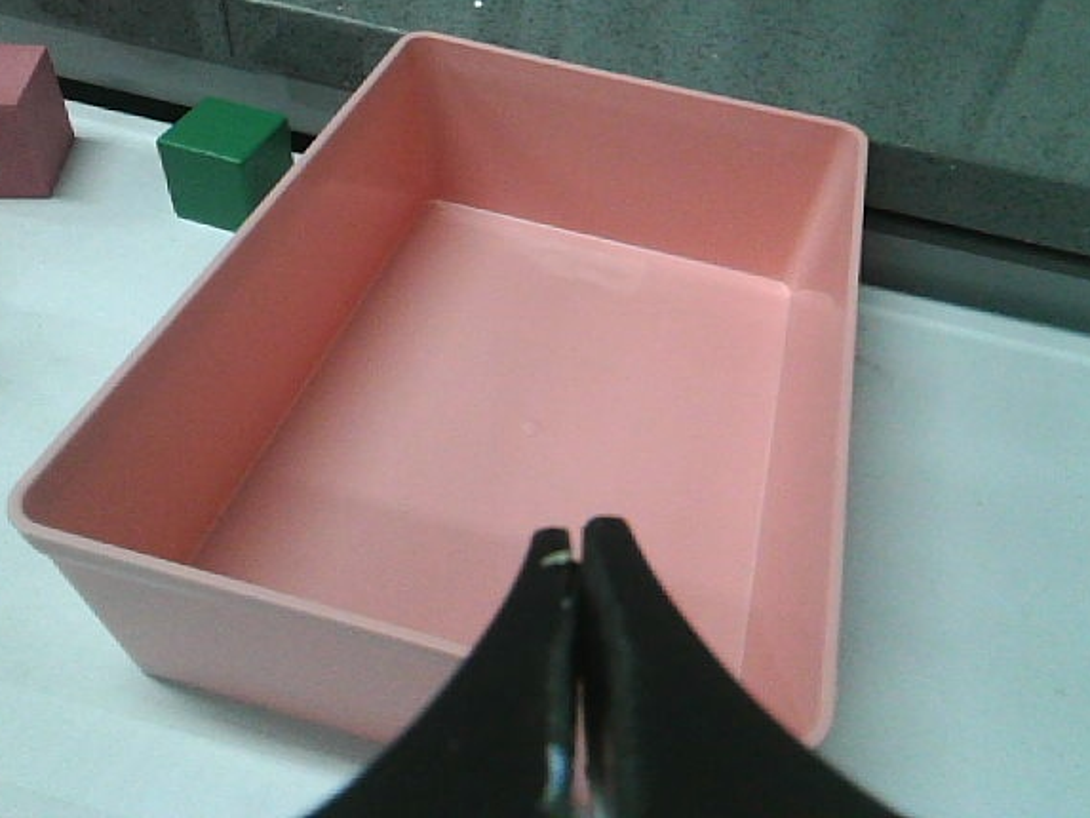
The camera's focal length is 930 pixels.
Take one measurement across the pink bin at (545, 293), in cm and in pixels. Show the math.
Actual size ≈ 25.0 cm
Opposite edges: (121, 370), (846, 412)
Apparent size = √((846 - 121)² + (412 - 370)²) = 726 px
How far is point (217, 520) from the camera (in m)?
0.39
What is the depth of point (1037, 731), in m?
0.36
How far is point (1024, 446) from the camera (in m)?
0.47
